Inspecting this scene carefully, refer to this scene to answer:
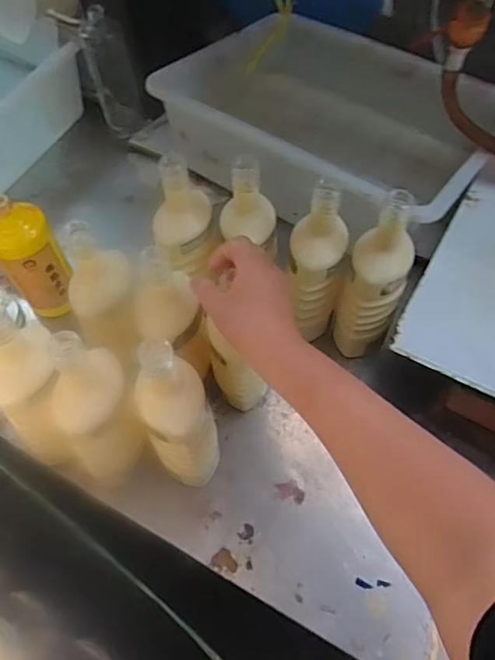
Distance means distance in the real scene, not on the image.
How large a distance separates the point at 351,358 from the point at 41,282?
0.444m

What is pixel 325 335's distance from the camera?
28.69 inches

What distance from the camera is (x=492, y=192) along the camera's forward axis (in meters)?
0.706

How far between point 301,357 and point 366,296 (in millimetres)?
208

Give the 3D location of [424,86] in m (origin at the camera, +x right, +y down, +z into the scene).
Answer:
(0.303, -0.416, 0.865)

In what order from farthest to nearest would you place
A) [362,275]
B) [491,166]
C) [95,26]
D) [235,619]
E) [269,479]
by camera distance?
[235,619] → [95,26] → [491,166] → [269,479] → [362,275]

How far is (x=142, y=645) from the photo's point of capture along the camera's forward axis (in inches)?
38.59

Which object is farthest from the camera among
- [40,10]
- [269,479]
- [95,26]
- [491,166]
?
[40,10]

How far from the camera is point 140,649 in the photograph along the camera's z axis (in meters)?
0.977

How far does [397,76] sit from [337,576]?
2.642ft

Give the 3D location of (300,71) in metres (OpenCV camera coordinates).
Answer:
(0.097, -0.470, 0.918)

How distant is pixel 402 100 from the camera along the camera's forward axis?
2.858 feet

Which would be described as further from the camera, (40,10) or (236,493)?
(40,10)

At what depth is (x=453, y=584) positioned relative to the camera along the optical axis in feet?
0.990

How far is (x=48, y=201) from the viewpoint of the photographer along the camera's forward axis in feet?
3.070

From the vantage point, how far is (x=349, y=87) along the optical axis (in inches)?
35.51

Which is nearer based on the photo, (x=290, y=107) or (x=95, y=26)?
(x=95, y=26)

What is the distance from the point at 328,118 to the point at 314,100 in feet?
0.146

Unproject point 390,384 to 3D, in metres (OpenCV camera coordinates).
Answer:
(0.196, 0.075, 0.694)

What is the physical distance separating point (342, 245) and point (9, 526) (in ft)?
3.457

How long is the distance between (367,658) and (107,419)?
368 mm

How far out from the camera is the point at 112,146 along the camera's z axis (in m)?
1.070

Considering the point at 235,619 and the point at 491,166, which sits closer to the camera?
the point at 491,166
